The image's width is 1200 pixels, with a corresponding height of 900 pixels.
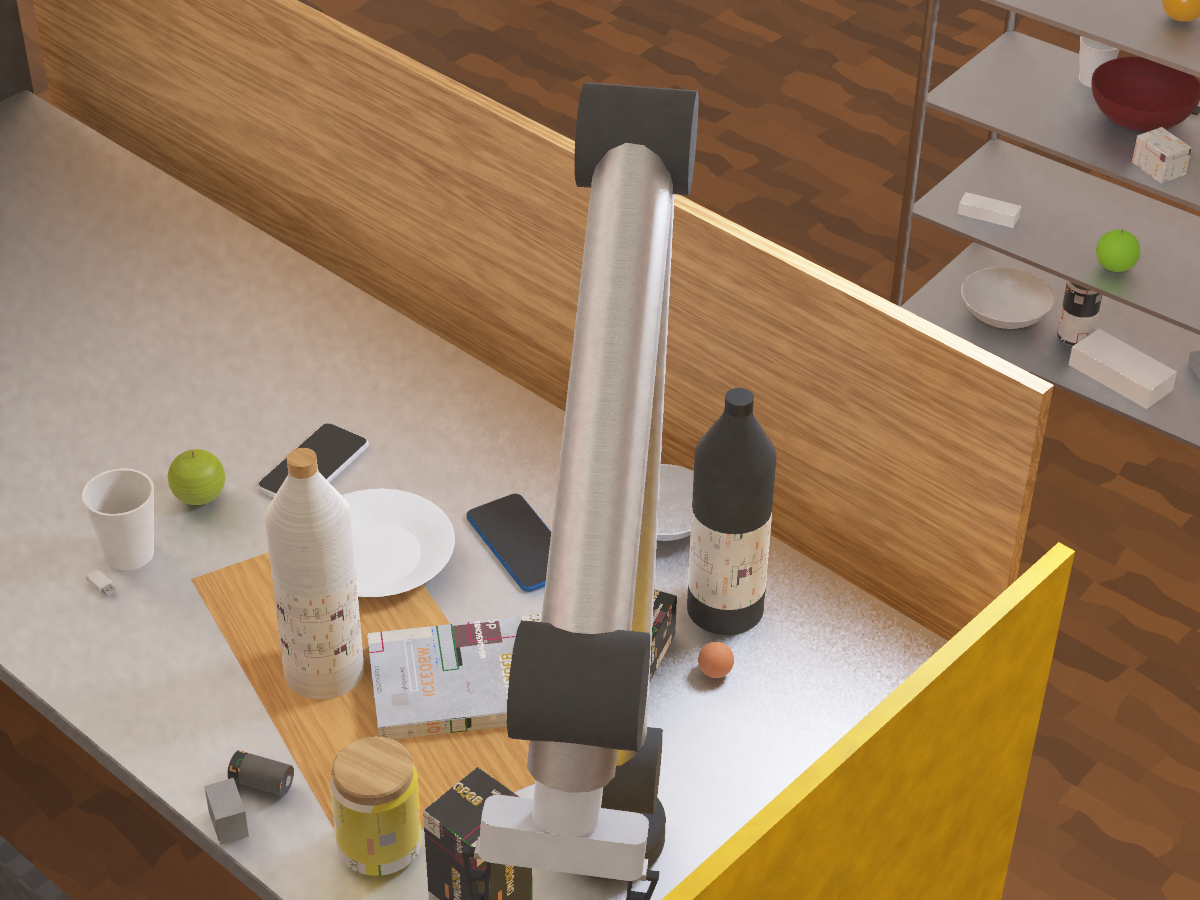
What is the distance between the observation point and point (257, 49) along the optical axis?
2.893 metres

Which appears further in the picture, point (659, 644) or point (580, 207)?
point (580, 207)

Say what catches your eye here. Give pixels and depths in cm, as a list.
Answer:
- phone (515, 538): 252.5 cm
- USB stick (101, 582): 246.1 cm

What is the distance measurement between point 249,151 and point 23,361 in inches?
18.49

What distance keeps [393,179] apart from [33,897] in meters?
1.227

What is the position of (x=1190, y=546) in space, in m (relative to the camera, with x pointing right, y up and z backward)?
(0.993, -0.162, -3.605)

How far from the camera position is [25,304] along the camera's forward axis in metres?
2.876

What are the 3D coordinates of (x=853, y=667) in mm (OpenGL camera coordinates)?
(282, -242, -2383)

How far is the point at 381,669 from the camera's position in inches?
92.25

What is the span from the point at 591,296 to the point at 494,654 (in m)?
0.786

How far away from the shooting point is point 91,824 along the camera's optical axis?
3.129 meters

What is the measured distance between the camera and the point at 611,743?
151.8cm

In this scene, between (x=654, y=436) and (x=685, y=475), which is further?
(x=685, y=475)

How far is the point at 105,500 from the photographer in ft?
8.159

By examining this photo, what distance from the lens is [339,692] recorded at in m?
2.338

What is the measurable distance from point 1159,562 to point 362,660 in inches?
67.19

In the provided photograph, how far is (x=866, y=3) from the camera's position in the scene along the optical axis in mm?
5005

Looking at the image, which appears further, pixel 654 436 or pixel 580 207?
pixel 580 207
